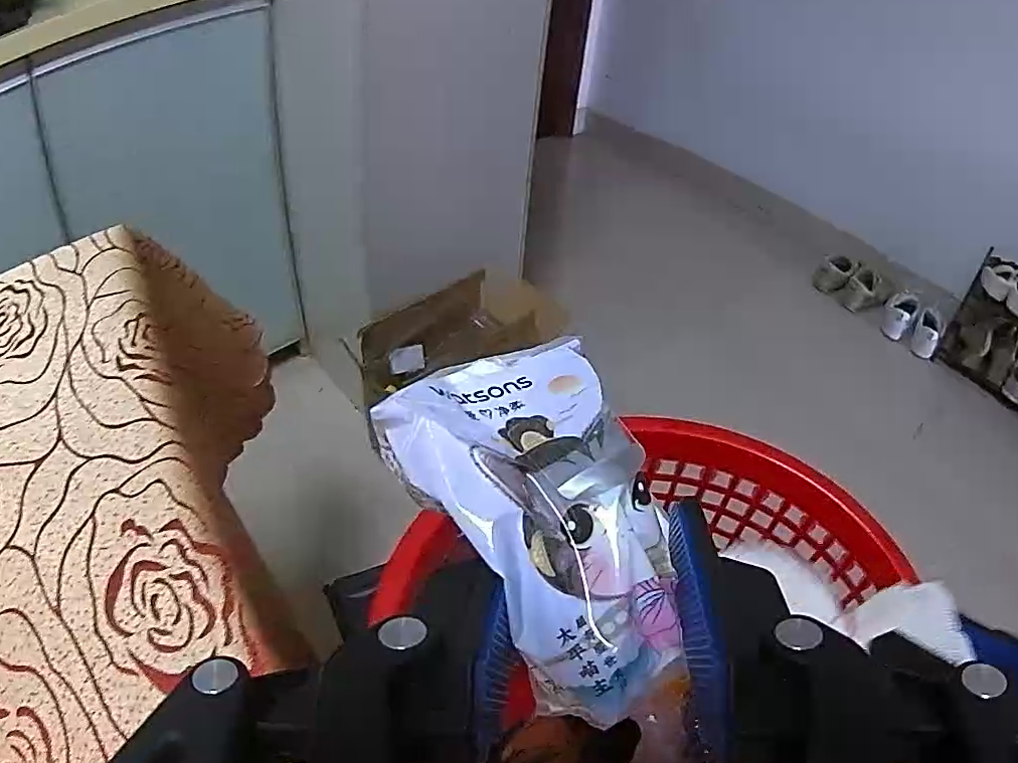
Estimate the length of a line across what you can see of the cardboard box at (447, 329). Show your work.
Actual span ≈ 32.9 cm
Opposite edges: (358, 362), (546, 293)
Span in pixels = √((546 - 358)² + (362 - 293)²) = 200 px
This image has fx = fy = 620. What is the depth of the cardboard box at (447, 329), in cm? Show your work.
Distance from the camera = focal length · actual span / span in pixels = 620 · 32.9 / 200 = 102.0 cm
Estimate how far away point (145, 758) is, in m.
0.05
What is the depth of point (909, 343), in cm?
153.2
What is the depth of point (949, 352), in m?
1.48
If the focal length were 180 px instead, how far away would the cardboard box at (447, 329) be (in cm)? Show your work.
Distance from the camera = focal length · actual span / span in pixels = 180 · 32.9 / 200 = 29.6 cm
